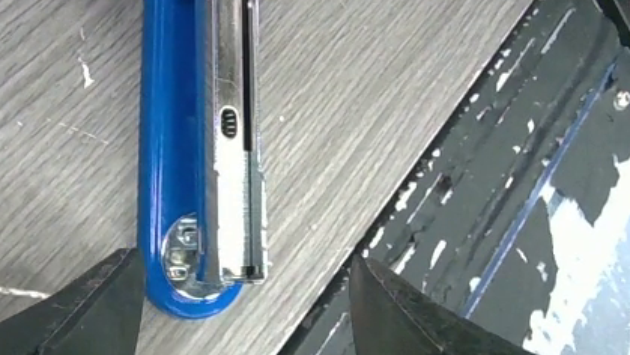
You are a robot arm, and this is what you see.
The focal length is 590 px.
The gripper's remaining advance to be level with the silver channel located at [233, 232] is 0.02 metres.
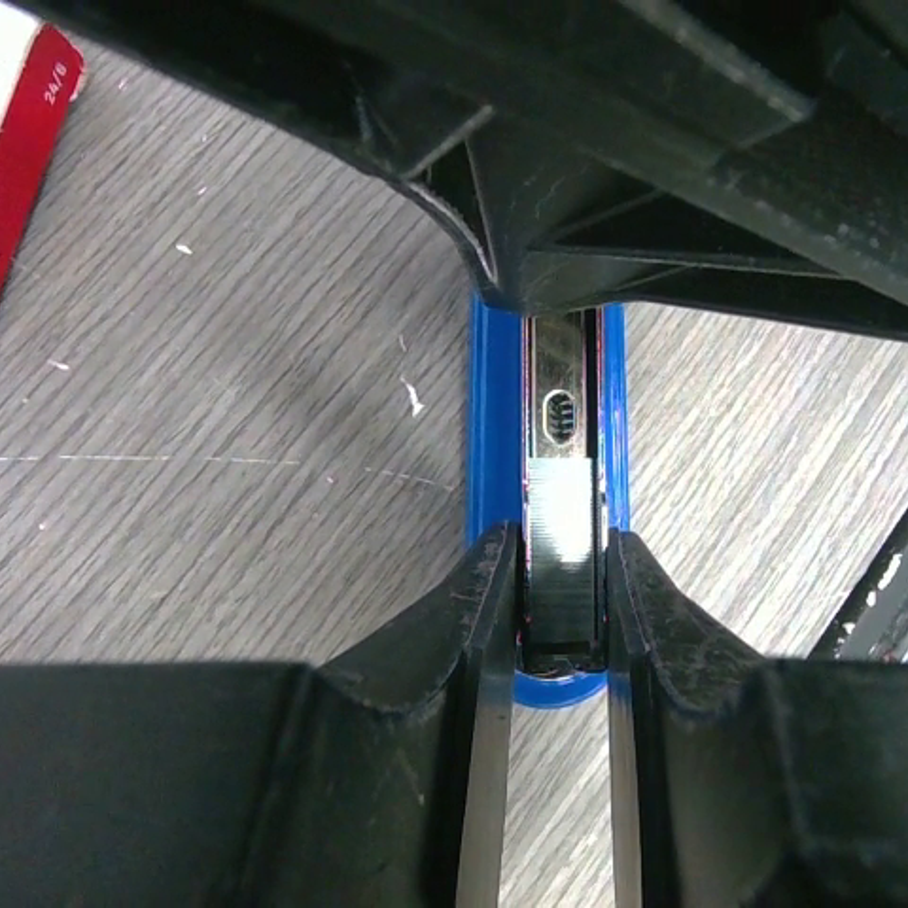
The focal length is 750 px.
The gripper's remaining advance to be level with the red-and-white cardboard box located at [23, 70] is 0.06 metres.
